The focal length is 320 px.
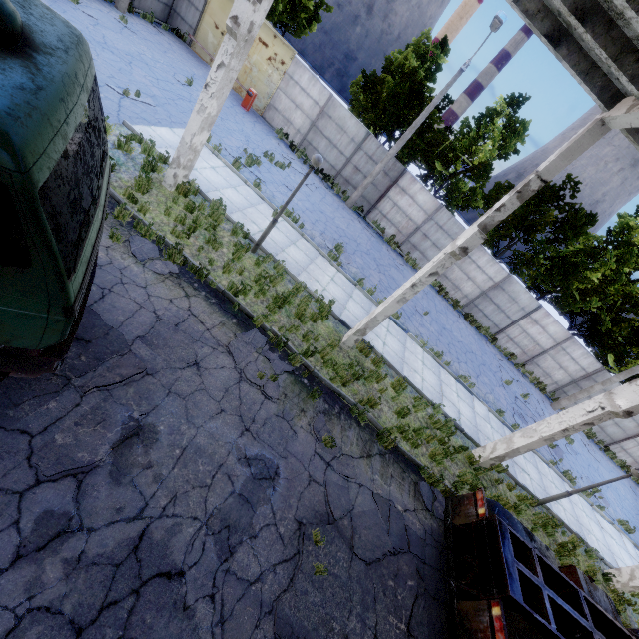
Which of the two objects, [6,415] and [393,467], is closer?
[6,415]

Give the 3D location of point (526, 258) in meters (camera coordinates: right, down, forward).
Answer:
(14.06, -4.17, 21.69)

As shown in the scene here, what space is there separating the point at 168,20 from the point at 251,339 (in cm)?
2309

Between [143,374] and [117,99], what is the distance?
1022cm

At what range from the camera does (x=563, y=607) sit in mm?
6066

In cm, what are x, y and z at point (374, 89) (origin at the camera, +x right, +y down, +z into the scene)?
(346, -1436, 1994)

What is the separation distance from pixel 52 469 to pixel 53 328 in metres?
2.02

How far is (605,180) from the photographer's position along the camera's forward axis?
67.5 metres

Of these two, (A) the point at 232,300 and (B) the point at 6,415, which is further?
(A) the point at 232,300

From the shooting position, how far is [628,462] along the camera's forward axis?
77.2ft

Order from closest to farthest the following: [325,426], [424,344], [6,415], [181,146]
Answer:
[6,415] → [325,426] → [181,146] → [424,344]

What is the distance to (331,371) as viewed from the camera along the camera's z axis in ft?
28.8

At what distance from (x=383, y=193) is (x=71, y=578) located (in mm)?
20791

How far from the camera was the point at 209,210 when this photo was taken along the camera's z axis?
9836 mm

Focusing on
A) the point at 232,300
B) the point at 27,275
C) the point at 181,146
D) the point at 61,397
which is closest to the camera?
the point at 27,275

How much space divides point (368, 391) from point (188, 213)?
7288mm

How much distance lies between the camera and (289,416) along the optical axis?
688cm

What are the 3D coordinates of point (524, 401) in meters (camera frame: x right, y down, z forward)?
(11.64, 4.67, 18.12)

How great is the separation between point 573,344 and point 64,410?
26.0 metres

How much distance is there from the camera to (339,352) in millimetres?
9586

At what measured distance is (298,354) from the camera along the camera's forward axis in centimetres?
810

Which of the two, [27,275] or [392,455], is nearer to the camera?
[27,275]

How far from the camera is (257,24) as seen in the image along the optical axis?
23.4 feet
